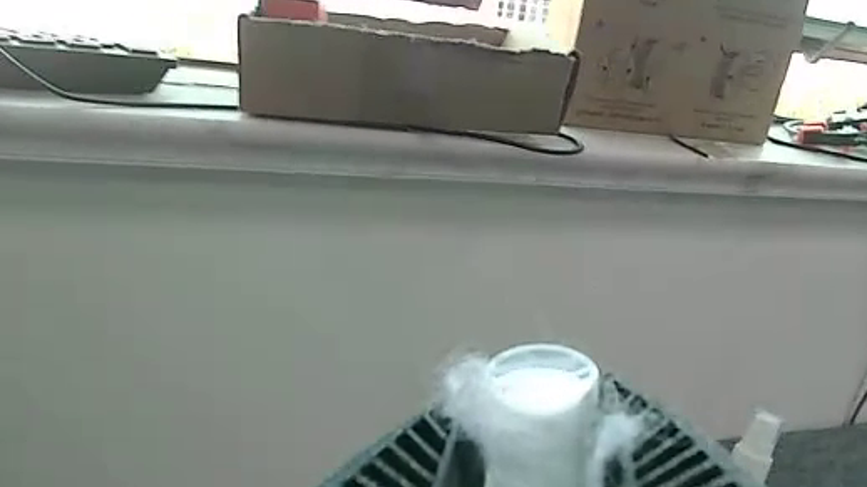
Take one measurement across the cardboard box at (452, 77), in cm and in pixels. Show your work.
Real size ≈ 17.5 cm
Opposite edges: (240, 61), (570, 87)
Apparent size = √((570 - 240)² + (87 - 61)²) = 331 px
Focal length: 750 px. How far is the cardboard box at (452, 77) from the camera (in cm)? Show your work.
Depth = focal length × real size / apparent size = 750 × 17.5 / 331 = 39.7 cm
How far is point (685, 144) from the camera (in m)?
0.515
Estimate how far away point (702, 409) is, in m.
0.644
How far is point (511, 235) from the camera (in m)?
0.505
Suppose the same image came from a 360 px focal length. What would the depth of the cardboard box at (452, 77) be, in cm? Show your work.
Depth = focal length × real size / apparent size = 360 × 17.5 / 331 = 19.0 cm
